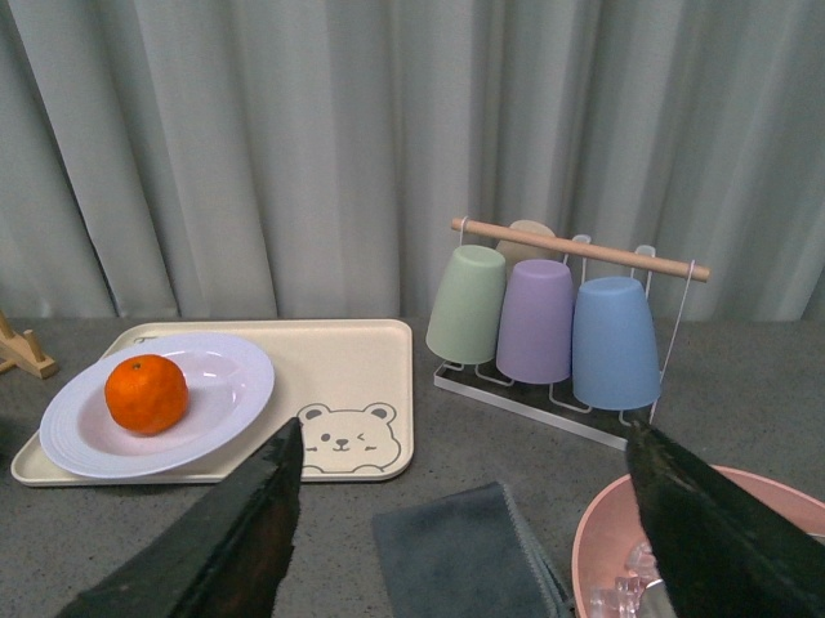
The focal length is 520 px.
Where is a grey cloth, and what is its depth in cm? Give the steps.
Pixel: (462, 554)
Edges: (388, 589), (541, 547)
Span in pixels = sqrt((541 - 388)^2 + (589 - 547)^2) = 159 px
Physical span: about 12.3 cm
Depth = focal length * physical span / span in pixels = 520 * 12.3 / 159 = 40.2 cm
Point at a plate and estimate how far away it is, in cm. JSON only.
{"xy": [230, 374], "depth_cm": 60.4}
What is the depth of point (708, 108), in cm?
62.4
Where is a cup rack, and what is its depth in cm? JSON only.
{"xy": [551, 404], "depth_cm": 54.9}
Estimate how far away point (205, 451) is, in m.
0.460
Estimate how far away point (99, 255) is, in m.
0.668
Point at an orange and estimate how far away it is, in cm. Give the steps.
Pixel: (147, 392)
Edges: (134, 356), (159, 431)
Span in pixels = sqrt((159 - 134)^2 + (431 - 356)^2) = 79 px
Physical span: about 7.9 cm
Depth = focal length * physical span / span in pixels = 520 * 7.9 / 79 = 52.0 cm
